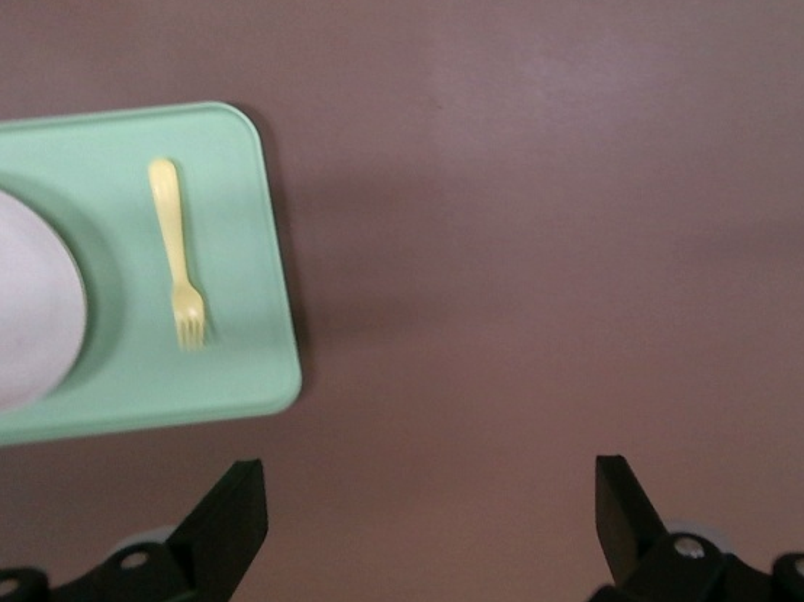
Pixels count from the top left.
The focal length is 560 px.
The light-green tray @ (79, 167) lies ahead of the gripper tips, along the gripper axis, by 11.8 inches.
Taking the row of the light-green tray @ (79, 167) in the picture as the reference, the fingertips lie below it.
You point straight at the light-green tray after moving 11.8 inches to the left and 4.0 inches up.
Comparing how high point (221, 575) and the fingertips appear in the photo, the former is lower.
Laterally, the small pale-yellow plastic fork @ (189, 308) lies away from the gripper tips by 8.7 inches to the left.
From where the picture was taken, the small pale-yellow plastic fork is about 18.6 inches away.
